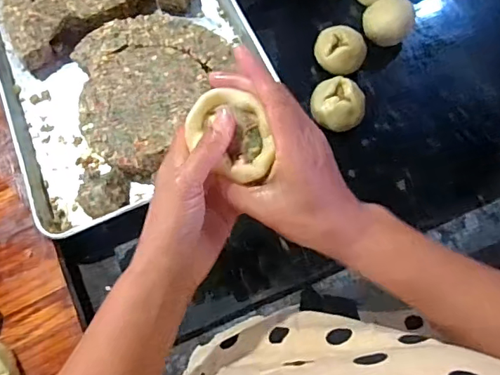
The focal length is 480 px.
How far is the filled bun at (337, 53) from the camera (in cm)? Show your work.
Edges: (313, 50), (367, 50)
Physical size ≈ 8.3 cm
Size in the image = 367 - 313 = 54 px
Depth = focal length × physical size / size in the image = 480 × 8.3 / 54 = 73.8 cm
